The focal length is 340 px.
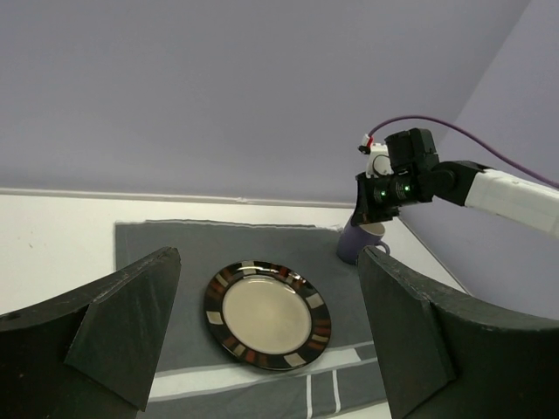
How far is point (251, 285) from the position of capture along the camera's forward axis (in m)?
0.62

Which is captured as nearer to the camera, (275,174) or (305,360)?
(305,360)

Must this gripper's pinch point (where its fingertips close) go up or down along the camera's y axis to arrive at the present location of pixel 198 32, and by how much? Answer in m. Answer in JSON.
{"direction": "up", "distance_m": 0.336}

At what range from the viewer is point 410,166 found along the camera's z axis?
1.799ft

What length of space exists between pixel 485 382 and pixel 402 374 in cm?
4.2

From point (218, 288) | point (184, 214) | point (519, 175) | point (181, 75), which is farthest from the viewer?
point (519, 175)

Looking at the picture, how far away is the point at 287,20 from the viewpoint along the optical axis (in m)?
0.64

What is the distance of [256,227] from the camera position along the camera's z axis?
0.78 m

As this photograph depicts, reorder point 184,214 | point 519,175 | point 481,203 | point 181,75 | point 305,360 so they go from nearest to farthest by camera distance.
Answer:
point 481,203 < point 305,360 < point 181,75 < point 184,214 < point 519,175

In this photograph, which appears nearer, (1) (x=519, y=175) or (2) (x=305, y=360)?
(2) (x=305, y=360)

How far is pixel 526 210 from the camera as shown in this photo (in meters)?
0.43

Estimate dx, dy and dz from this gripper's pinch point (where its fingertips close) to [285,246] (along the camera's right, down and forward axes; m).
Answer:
(0.013, 0.054, 0.605)

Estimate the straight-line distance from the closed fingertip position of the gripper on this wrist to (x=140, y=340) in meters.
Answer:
0.06

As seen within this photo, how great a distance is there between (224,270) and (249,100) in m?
0.35

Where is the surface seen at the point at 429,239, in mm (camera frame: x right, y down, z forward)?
(444, 76, 1026)

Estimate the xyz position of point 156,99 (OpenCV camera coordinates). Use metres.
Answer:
(-0.237, -0.217, 0.644)

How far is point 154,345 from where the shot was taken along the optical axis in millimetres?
121

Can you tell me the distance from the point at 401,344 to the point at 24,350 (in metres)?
0.09

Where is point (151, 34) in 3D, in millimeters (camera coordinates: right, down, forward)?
(-221, -305, 573)

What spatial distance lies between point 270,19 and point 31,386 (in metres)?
0.68

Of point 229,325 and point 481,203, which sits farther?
point 229,325

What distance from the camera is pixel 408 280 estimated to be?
0.10 metres

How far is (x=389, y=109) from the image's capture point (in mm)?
854

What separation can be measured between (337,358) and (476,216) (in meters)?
0.59

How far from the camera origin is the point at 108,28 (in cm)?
54.5

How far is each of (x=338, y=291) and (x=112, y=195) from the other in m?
0.51

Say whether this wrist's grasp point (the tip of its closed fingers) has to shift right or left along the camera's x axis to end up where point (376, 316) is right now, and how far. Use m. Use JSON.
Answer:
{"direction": "right", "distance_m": 0.041}
